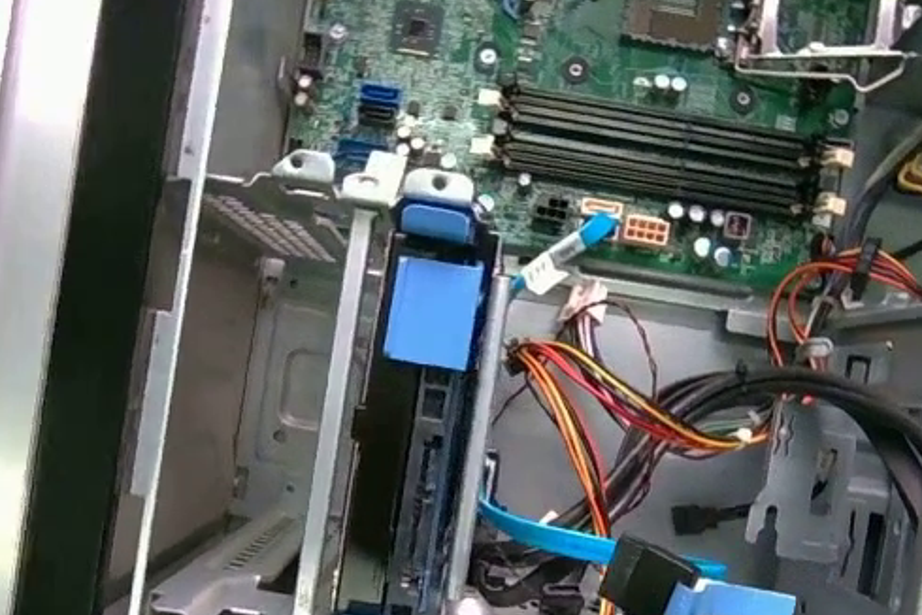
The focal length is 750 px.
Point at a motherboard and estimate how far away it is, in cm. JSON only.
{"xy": [549, 63], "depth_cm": 32.7}
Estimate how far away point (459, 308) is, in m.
0.19
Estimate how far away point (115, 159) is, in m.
0.17
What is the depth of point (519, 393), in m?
0.34
